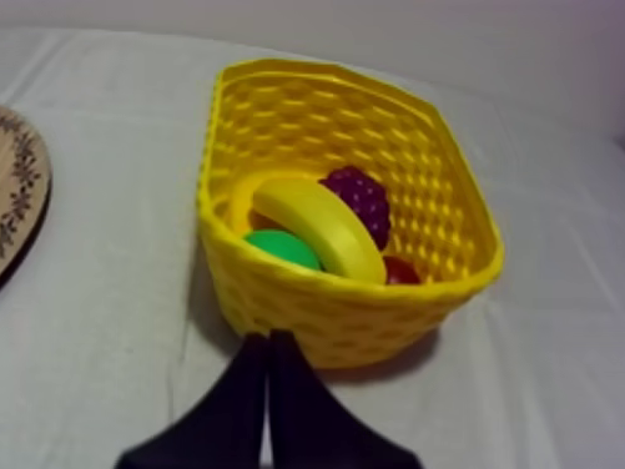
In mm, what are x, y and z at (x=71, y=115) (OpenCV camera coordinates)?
(-231, -116, 416)

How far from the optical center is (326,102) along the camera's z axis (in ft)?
1.265

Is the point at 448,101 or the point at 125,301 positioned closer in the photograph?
the point at 125,301

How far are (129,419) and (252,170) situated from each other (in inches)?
9.07

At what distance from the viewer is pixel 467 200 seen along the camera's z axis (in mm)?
319

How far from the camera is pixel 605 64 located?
639 mm

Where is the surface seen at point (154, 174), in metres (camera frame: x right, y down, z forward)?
(-0.131, -0.051, 0.387)

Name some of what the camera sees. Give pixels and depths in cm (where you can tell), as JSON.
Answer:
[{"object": "yellow basket", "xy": [352, 318], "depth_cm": 23.8}, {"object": "small red fruit", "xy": [401, 268], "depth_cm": 32.4}, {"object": "green fruit", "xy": [286, 246]}]

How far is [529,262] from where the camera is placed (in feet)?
1.418

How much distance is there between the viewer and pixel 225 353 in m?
0.292

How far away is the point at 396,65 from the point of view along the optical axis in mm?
631

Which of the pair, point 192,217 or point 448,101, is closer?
point 192,217

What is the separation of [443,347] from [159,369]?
7.81 inches

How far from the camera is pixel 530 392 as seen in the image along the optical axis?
1.075 feet

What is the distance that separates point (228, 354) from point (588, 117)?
0.714 m

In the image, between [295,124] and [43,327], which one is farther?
[295,124]

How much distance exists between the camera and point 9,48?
484 millimetres

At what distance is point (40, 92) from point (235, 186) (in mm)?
250
